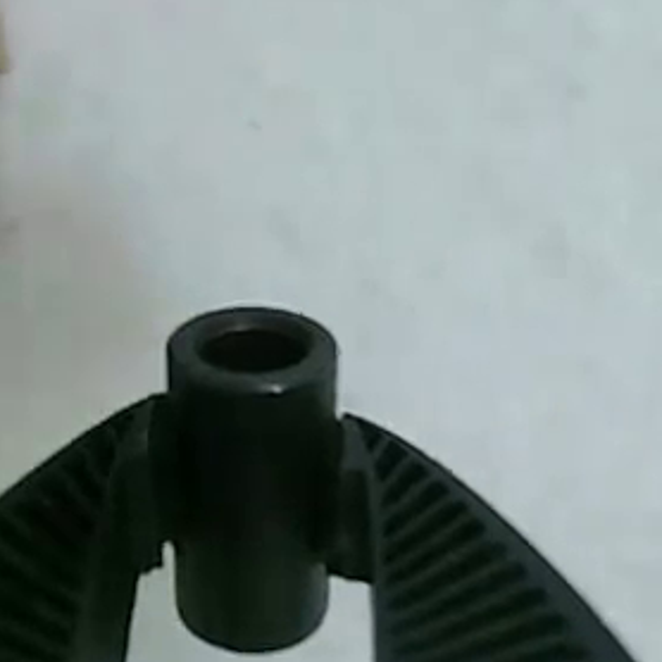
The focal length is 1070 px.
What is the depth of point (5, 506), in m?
0.107
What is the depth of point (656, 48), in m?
0.161
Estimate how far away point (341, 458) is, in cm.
12.2
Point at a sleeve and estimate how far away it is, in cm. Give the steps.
Position in the image: (251, 541)
Endpoints: (252, 307), (263, 652)
Apparent span = √((263 − 252)² + (652 − 307)²) = 345 px
True span ≈ 4.1 cm
Distance = focal length × true span ÷ apparent span = 1070 × 4.1 ÷ 345 = 12.7 cm
